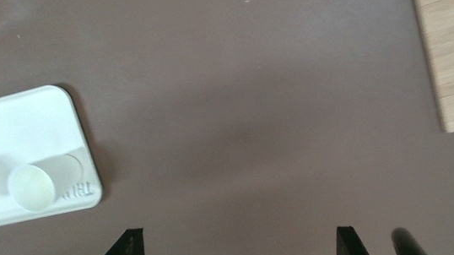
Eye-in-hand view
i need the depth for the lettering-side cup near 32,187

49.3 cm

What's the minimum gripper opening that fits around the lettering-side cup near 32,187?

6.8 cm

